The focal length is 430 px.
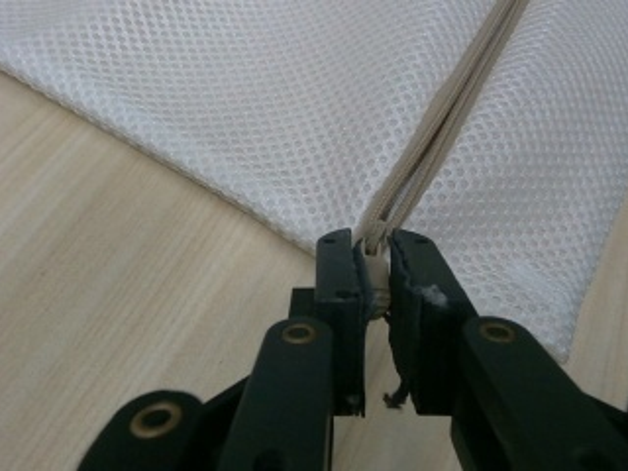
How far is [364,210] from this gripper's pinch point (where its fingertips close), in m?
0.023

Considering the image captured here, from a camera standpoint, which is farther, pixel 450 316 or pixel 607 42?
pixel 607 42

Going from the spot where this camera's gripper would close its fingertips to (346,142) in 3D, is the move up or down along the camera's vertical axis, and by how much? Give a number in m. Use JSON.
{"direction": "up", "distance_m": 0.041}

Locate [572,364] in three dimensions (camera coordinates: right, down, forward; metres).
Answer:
(0.078, 0.039, 0.124)

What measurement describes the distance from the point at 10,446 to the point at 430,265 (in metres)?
0.120

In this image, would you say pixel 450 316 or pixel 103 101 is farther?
pixel 103 101

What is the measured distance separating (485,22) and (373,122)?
0.072 metres

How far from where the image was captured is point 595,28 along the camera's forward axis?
18.1 centimetres

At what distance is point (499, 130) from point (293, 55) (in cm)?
8.8

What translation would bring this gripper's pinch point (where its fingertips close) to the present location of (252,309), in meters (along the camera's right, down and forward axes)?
(-0.035, 0.015, 0.021)

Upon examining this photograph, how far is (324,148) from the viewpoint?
0.501 ft

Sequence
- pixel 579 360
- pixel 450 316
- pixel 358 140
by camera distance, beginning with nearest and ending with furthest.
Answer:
1. pixel 450 316
2. pixel 579 360
3. pixel 358 140

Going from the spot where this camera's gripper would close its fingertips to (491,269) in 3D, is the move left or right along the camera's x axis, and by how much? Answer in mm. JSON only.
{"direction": "right", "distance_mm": 39}

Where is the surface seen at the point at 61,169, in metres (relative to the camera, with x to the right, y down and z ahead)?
(-0.087, -0.023, 0.151)

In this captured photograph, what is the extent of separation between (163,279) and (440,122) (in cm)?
10.9

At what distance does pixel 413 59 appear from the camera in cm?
16.8

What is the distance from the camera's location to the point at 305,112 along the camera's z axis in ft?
0.537

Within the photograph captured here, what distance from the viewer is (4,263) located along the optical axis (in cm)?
13.7

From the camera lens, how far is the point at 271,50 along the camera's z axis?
0.583ft

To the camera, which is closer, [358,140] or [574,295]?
[574,295]

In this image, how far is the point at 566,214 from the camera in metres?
0.139

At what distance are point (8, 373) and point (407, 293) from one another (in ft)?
0.380

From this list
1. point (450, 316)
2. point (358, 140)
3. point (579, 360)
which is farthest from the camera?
point (358, 140)

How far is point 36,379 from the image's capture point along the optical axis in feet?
0.408

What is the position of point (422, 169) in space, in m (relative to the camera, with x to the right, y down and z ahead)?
(0.036, -0.022, 0.138)

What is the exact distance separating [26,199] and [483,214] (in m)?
0.151

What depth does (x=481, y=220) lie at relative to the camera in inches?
5.36
